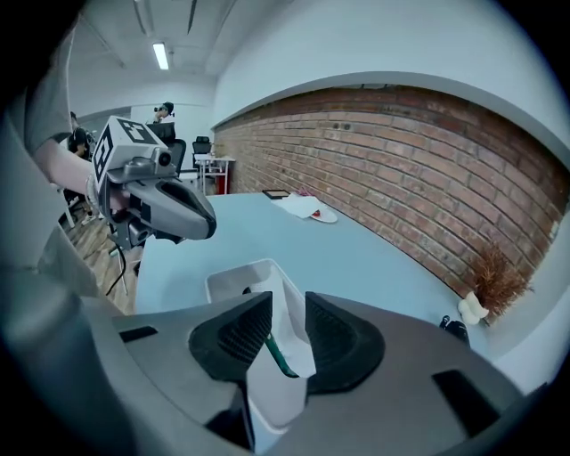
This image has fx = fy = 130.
the spot at pixel [341, 217] depth (from camera) ... 644 mm
brick wall in view ... Y
the spot at pixel [269, 140] depth ... 1147 mm
